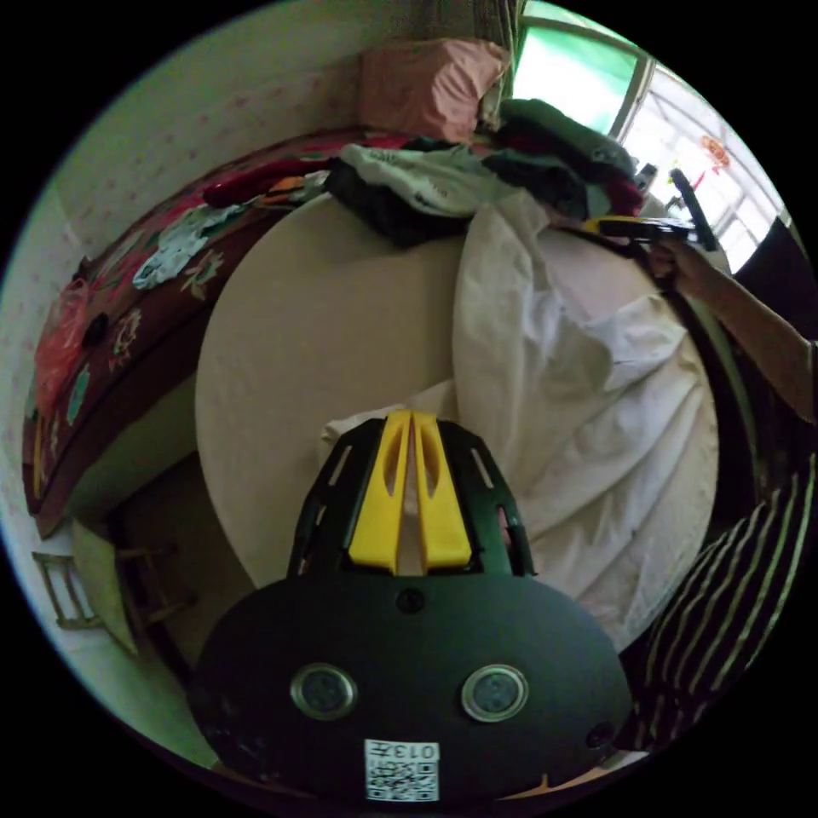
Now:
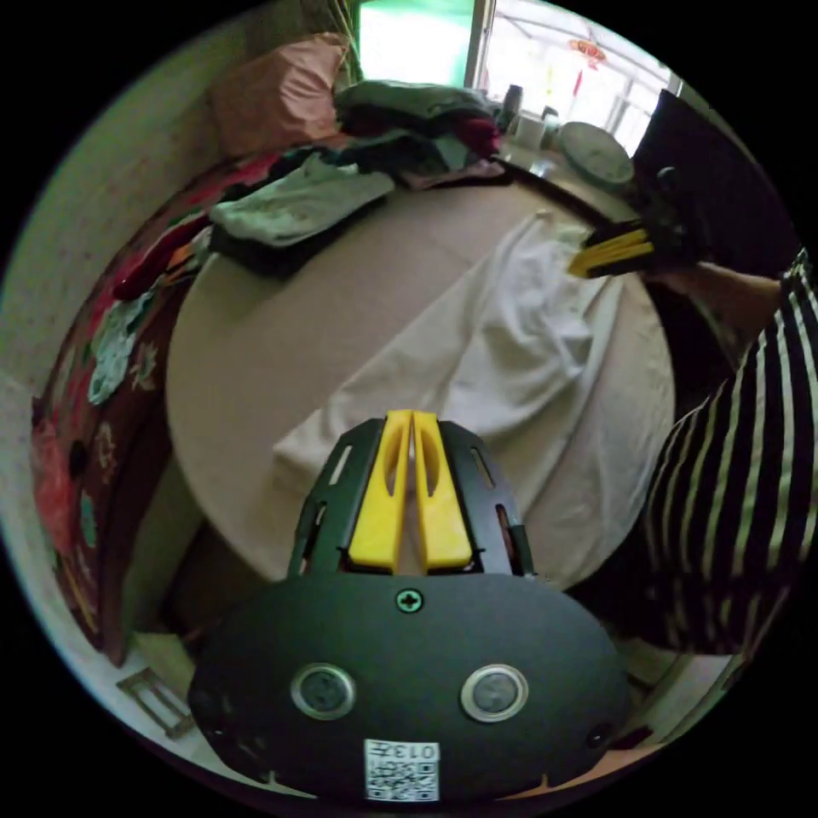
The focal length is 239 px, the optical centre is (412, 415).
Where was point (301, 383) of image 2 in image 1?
[384, 365]
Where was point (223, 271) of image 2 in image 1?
[329, 213]
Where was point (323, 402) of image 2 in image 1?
[406, 398]
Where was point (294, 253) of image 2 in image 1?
[422, 224]
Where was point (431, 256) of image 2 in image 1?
[555, 294]
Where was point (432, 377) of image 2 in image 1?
[534, 422]
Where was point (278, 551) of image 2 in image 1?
[272, 554]
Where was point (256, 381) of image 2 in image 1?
[328, 340]
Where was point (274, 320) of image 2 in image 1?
[373, 284]
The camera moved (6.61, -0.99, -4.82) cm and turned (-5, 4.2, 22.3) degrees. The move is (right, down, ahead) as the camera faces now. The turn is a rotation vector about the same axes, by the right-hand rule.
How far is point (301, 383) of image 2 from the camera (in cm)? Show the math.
Match in image 1: (384, 365)
Lens distortion: too large to triangulate
Depth by eye ≈ 24.9 cm
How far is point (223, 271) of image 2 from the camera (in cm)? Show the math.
Match in image 1: (329, 213)
Lens distortion: too large to triangulate
Depth by eye ≈ 29.7 cm
